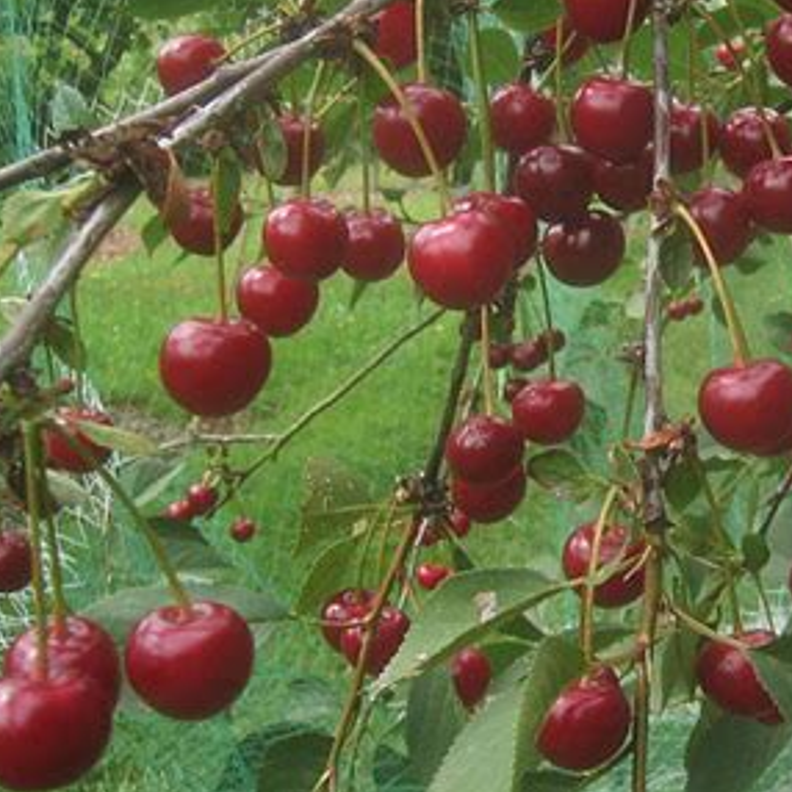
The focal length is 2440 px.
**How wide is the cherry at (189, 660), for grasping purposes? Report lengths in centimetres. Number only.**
2.1

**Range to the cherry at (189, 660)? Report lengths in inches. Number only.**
15.8

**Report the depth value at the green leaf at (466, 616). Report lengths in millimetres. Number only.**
398

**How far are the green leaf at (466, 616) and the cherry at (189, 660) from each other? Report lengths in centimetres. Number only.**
4.6

